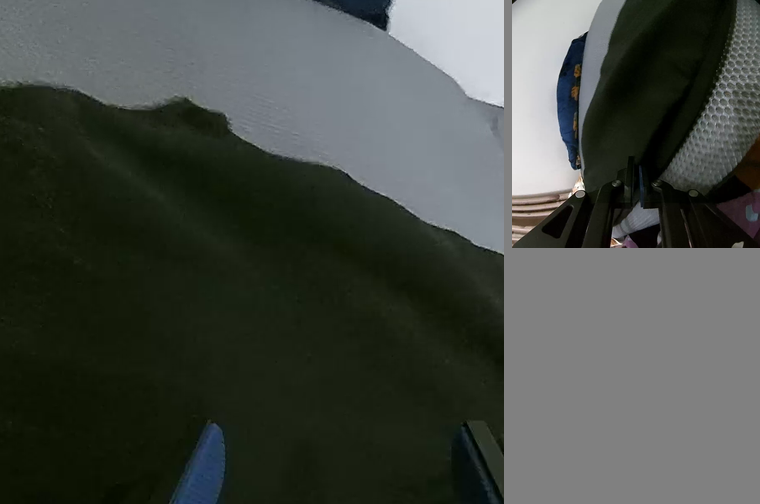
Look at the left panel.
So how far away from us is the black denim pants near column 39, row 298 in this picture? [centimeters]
17.9 cm.
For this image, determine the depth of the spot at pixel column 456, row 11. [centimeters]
68.5 cm.
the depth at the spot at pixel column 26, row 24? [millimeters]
276 mm.
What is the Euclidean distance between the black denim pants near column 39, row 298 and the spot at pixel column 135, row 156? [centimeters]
8.8 cm.
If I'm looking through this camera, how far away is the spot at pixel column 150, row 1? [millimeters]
366 mm.
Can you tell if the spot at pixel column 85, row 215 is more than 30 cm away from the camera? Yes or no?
No.
